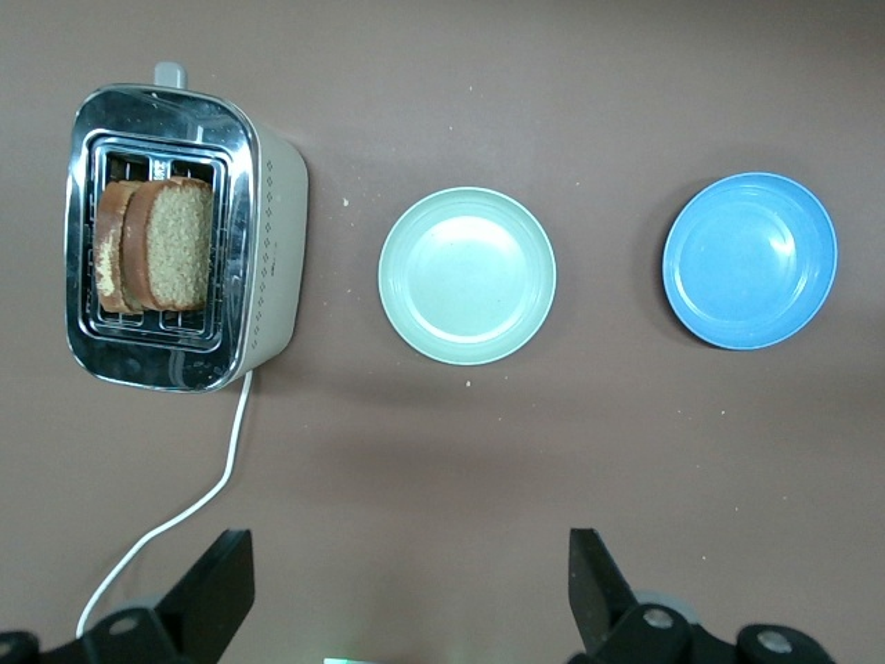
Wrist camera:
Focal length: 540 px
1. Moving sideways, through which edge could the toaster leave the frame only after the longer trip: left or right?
Right
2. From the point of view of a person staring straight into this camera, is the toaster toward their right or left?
Right
